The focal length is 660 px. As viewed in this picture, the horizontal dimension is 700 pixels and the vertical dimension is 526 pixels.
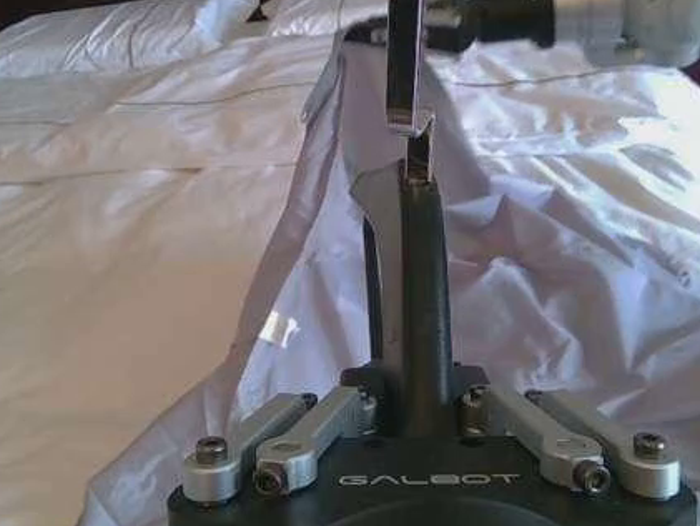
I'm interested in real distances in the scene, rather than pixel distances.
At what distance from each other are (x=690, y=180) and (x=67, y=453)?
0.836 m

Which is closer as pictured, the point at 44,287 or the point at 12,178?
the point at 44,287

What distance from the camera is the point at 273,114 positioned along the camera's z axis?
115.1 centimetres

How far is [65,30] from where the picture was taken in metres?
1.866

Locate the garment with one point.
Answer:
[537,322]

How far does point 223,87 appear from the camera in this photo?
127.6cm

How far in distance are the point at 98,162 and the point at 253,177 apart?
0.314m

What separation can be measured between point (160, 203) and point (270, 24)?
826mm

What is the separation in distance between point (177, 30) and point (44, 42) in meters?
0.407

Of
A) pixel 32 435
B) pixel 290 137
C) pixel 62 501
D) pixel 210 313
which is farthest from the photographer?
pixel 290 137

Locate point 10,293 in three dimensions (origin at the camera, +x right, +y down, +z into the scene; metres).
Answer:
(-0.469, 0.042, 0.923)

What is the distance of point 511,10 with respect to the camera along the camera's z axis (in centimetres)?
54.7

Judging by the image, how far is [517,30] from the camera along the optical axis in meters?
0.550

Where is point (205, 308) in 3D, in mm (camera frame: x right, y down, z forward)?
(-179, 56, 826)

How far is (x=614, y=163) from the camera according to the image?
933mm

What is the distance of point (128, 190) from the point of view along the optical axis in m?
1.096

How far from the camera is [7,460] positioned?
665mm
